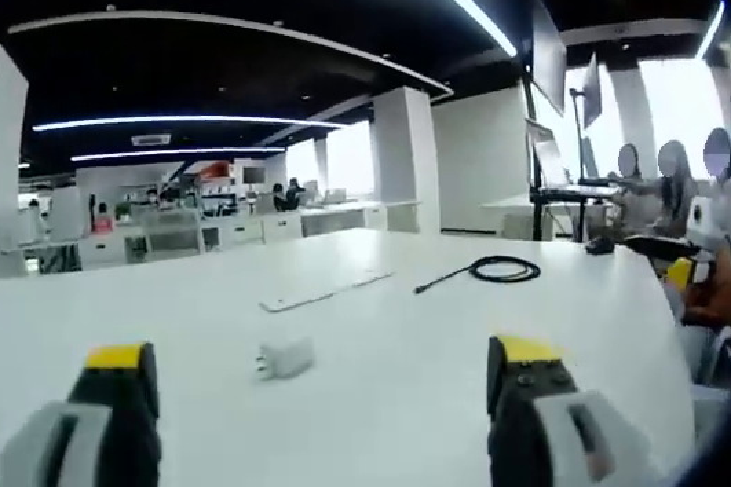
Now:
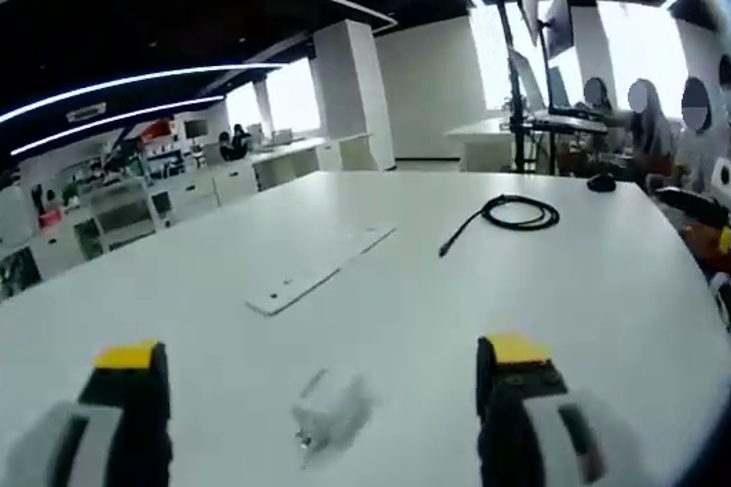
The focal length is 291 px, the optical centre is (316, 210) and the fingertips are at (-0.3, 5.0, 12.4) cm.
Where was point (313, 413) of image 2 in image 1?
[269, 348]
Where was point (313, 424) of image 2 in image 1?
[268, 353]
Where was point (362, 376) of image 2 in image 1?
[312, 342]
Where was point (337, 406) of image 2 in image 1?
[287, 347]
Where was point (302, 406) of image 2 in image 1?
[266, 343]
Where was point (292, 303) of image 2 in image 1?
[292, 307]
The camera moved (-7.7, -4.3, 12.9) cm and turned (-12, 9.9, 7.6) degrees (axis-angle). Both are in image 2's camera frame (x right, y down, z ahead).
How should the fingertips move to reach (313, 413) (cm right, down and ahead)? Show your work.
In image 1: (269, 348)
Lens distortion: too large to triangulate
Depth: about 15.4 cm
Right of the camera: about -0.2 cm
Down from the camera: about 13.1 cm
Offset = (right, down, depth) - fingertips = (-0.2, 13.1, 15.4) - (-0.3, 5.0, 12.4) = (0.1, 8.1, 3.0) cm
Between the fingers? no
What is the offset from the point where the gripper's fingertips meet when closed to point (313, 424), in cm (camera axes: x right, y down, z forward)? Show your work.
In image 1: (268, 353)
Lens distortion: too large to triangulate
Depth: about 15.1 cm
Right of the camera: about -0.2 cm
Down from the camera: about 13.9 cm
Offset = (right, down, depth) - fingertips = (-0.2, 13.9, 15.1) - (-0.3, 5.0, 12.4) = (0.1, 8.9, 2.7) cm
Between the fingers? no
